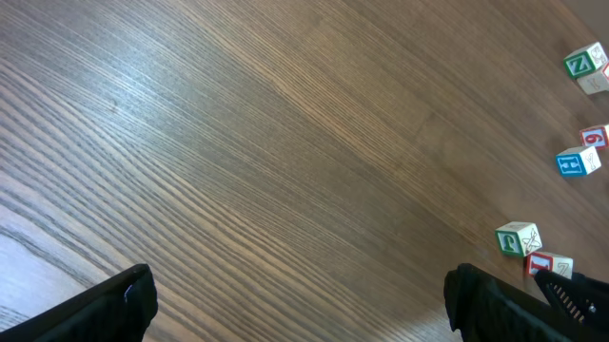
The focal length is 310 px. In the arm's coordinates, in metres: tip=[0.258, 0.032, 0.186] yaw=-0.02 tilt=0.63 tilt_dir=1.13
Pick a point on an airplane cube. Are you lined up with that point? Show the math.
Airplane cube: at (519, 238)
Going straight down, the gripper lands at: (243, 230)
Error right in the image ≈ 0.301 m
Error up in the image ≈ -0.012 m
Image right, in the arm's axes = (cos(yaw), sin(yaw)) = (cos(-0.02), sin(-0.02)) = (1.000, -0.020)
Image up, in the arm's axes = (-sin(yaw), cos(yaw)) = (0.020, 1.000)
Move = error right × image right + error up × image up = 0.301 × (1.000, -0.020) + (-0.012) × (0.020, 1.000) = (0.301, -0.018) m
Target = tip + move = (0.258, 0.032) + (0.301, -0.018) = (0.559, 0.014) m
Distance to move = √(0.301² + (-0.018)²) = 0.302 m
Lined up (within 0.02 m)? 0.302 ≥ 0.02, so no
